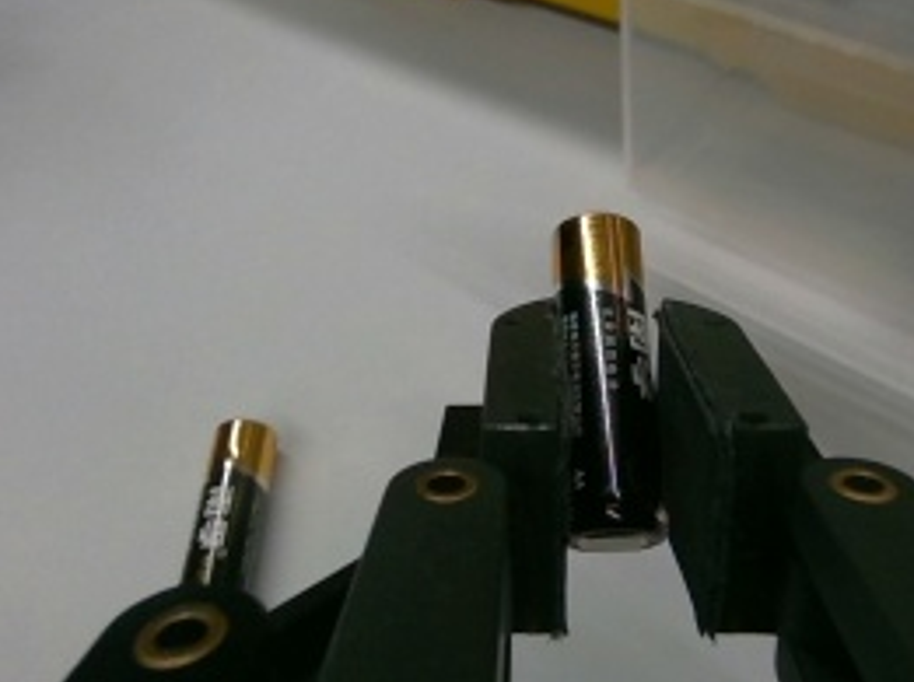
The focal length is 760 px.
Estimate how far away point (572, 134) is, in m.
0.245
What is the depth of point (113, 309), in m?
0.217
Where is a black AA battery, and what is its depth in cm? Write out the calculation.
Location: (239, 463)
Endpoints: (201, 498), (259, 510)
Span in pixels = √((259 - 201)² + (510 - 498)²) = 59 px
Real span ≈ 1.3 cm
Distance from the camera = focal length × real span / span in pixels = 760 × 1.3 / 59 = 16.7 cm
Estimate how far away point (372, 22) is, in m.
0.301
